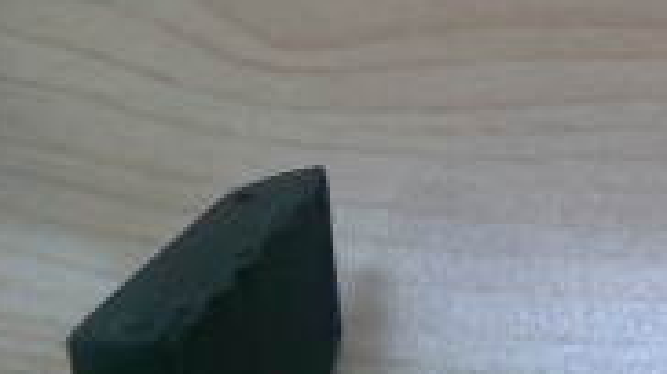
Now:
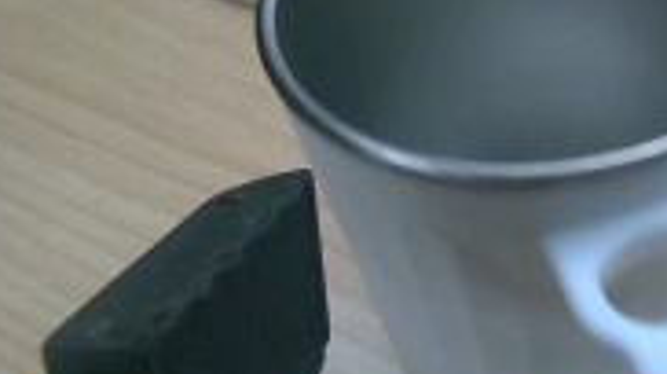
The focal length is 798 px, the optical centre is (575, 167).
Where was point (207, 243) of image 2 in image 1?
on the gripper
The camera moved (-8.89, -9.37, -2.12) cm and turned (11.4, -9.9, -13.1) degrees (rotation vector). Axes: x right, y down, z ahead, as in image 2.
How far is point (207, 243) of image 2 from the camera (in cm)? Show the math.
Same point in image 1: it moves with the camera, so can't triangulate
Estimated depth ≈ 7.3 cm
